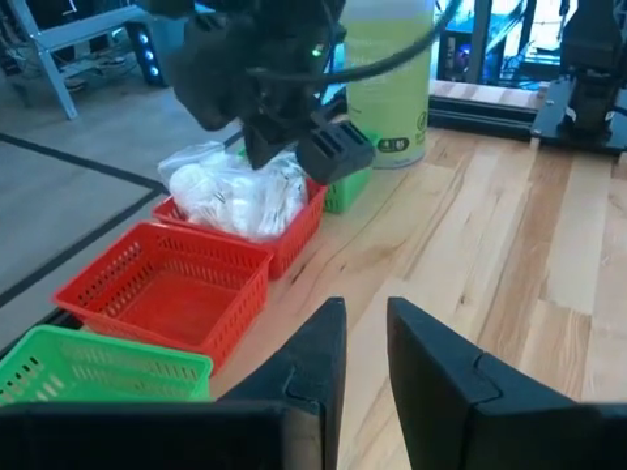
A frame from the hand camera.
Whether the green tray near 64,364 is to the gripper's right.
No.
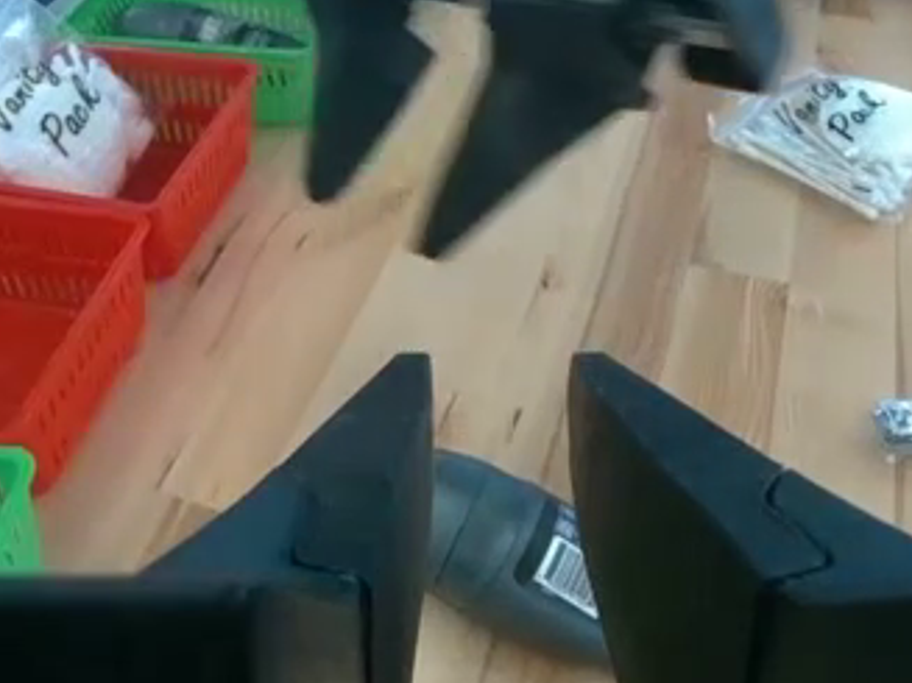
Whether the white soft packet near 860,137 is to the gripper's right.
Yes.
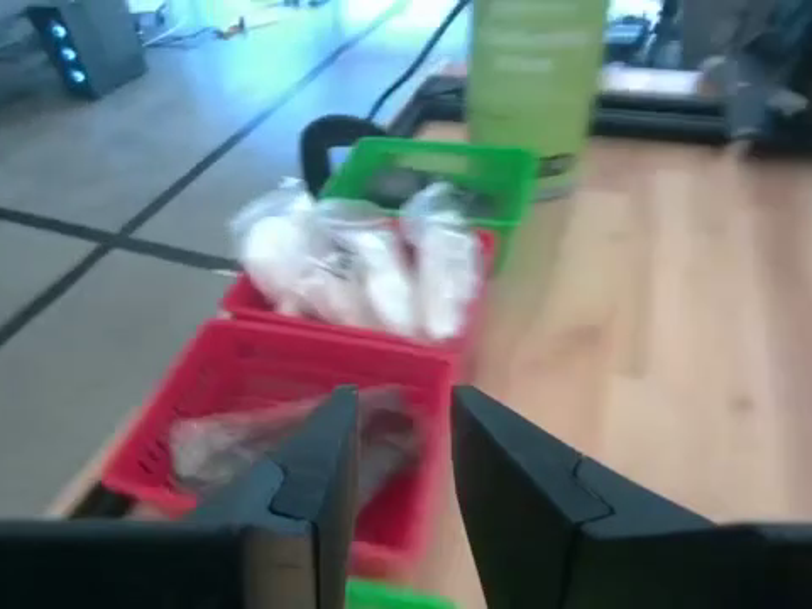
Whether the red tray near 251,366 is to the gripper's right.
No.
